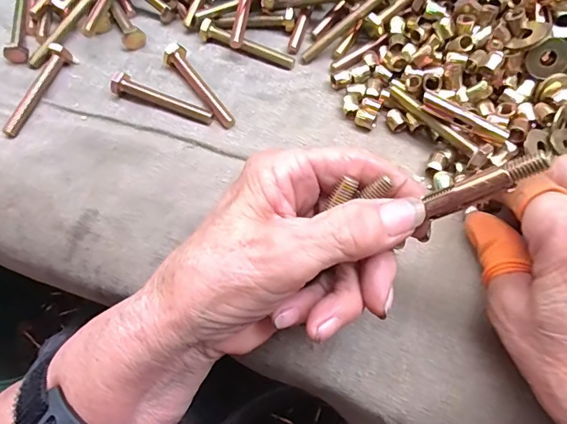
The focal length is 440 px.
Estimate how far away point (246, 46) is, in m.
0.272
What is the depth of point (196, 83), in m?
0.259
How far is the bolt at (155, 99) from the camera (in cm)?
26.5
